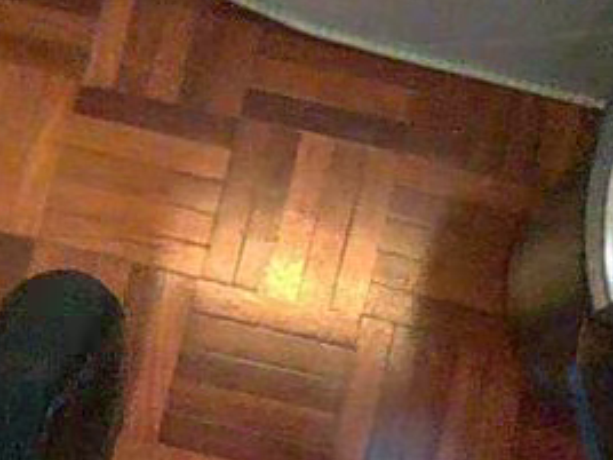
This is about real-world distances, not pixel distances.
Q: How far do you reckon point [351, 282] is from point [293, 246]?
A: 1.9 inches
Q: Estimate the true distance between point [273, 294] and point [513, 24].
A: 9.6 inches
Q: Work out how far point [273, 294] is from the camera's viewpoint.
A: 26.3 inches
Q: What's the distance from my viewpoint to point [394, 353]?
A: 26.1 inches
